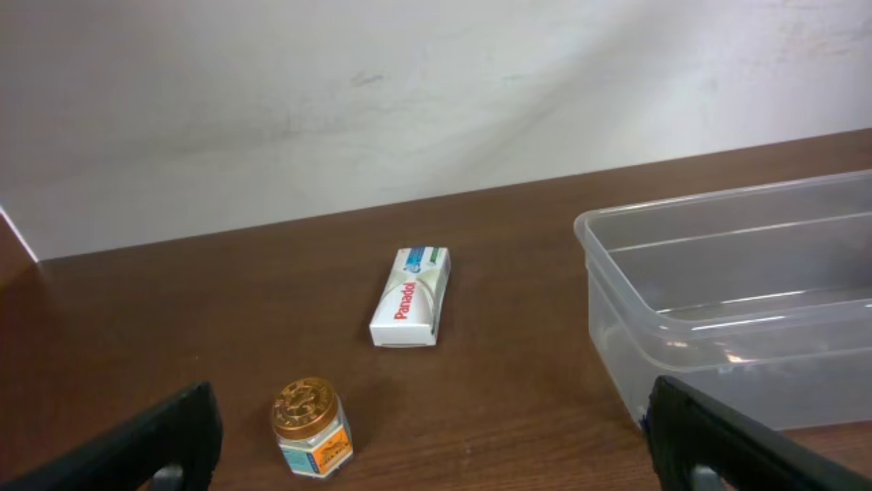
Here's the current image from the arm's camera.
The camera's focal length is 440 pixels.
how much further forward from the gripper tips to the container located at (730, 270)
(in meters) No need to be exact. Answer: 0.23 meters.
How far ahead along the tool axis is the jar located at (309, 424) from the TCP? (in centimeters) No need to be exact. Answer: 11 centimeters.
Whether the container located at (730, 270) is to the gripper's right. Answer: Yes.
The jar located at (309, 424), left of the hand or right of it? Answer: Left.
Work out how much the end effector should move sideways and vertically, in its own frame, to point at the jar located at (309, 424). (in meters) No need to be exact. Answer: Left by 0.07 meters / down by 0.13 meters.
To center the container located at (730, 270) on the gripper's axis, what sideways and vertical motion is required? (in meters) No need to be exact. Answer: Right by 0.23 meters / down by 0.09 meters.
